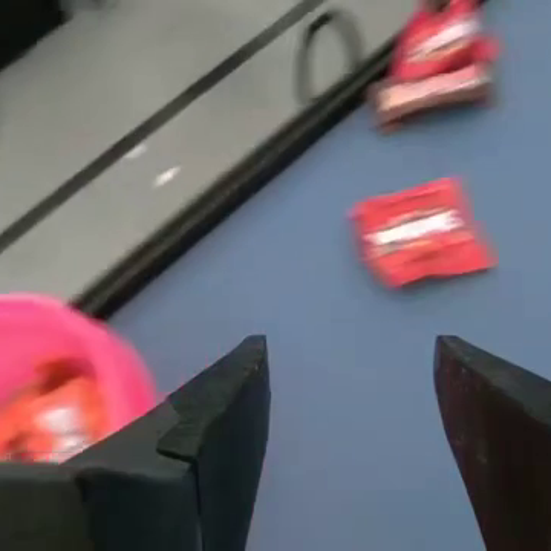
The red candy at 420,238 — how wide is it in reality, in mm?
It measures about 79 mm.

